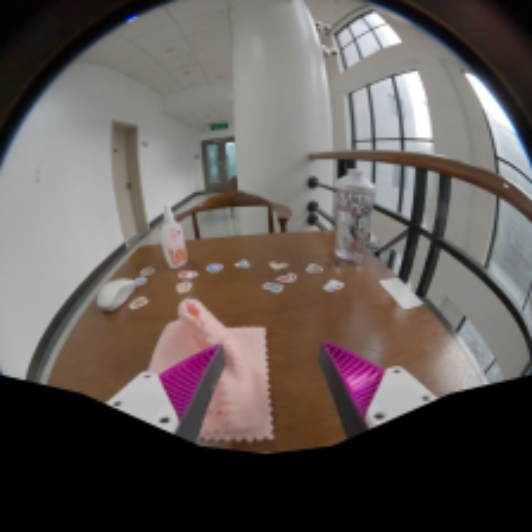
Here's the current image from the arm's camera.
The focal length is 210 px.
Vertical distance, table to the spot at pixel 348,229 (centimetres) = 8.5
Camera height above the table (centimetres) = 21.4
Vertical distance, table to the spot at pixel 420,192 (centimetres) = 17.7
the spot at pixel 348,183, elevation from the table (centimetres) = 18.0
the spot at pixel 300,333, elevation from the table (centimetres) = 0.0
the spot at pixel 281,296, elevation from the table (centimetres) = 0.0
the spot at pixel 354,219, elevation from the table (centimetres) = 10.9
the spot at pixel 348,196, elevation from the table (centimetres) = 15.5
